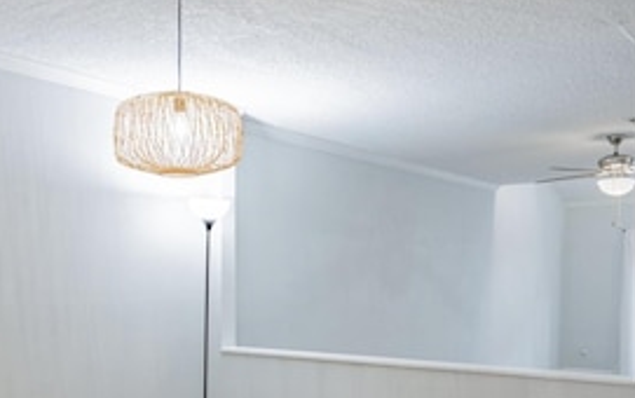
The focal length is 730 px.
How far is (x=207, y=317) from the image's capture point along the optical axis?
4589mm

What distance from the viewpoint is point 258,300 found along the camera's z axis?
5.16 metres

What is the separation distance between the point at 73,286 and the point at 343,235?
105 inches

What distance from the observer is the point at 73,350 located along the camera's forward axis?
383 cm

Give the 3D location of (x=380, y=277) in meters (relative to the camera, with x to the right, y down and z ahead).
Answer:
(0.57, 0.71, 6.52)

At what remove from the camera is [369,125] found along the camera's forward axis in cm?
531

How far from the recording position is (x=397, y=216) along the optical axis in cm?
686

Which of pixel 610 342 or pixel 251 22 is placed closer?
pixel 251 22

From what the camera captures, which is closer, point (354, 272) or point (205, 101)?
point (205, 101)

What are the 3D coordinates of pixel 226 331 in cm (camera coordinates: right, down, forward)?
(-59, 86, 468)

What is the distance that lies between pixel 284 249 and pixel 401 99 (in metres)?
1.52

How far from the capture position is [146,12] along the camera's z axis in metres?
3.06

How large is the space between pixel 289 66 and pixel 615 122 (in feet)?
8.79

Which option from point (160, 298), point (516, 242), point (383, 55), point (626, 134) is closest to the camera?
point (383, 55)

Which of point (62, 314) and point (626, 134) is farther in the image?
point (626, 134)

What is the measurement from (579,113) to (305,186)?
204cm

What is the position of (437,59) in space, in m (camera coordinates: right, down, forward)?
(0.60, -0.69, 3.73)

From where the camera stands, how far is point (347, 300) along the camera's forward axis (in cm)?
604

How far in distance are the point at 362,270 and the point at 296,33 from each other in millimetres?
3268

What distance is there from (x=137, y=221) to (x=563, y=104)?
2.74 m

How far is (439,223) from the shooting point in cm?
758

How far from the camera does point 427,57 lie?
12.1ft

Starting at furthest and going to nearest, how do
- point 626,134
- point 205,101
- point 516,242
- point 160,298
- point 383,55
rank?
point 516,242 → point 626,134 → point 160,298 → point 383,55 → point 205,101
